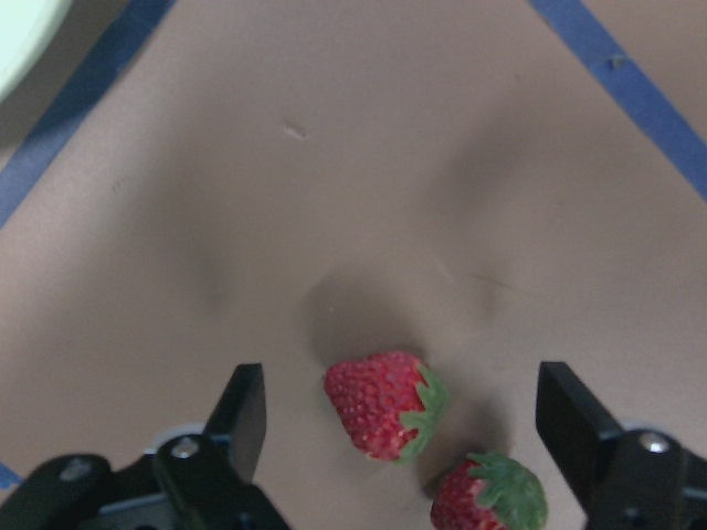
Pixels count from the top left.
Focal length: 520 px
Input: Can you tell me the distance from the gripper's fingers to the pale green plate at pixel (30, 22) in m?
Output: 0.13 m
